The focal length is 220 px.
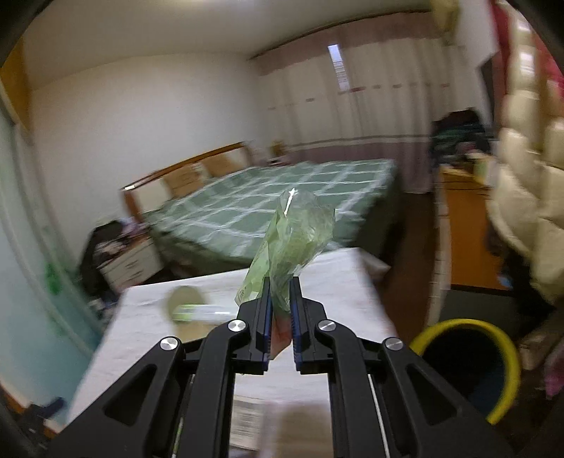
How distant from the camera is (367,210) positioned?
1.117 m

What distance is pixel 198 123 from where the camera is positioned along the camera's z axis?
2498 mm

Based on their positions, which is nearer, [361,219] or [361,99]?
[361,219]

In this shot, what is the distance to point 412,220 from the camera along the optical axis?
6.428ft

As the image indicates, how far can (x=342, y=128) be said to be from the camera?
2705 millimetres

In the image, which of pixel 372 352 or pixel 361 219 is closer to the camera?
pixel 372 352

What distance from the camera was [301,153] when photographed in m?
3.257

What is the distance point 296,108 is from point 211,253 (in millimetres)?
2743

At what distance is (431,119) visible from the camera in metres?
1.910

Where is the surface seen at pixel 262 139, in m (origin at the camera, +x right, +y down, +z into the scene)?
(-0.285, -1.514, 3.370)

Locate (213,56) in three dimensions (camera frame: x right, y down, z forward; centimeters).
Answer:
(-101.0, -267.3, 241.2)

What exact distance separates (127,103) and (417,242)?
338.5 centimetres

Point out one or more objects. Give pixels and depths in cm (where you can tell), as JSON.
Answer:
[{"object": "crumpled green plastic wrapper", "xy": [296, 236], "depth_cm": 11.4}, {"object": "yellow-rimmed trash bin", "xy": [469, 366]}]

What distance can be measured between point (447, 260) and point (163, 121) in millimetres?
2909

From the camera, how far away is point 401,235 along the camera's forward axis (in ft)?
5.935

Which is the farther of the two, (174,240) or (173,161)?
(173,161)

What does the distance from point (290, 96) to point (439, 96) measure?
2.185 m

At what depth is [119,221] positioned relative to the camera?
5.618 ft
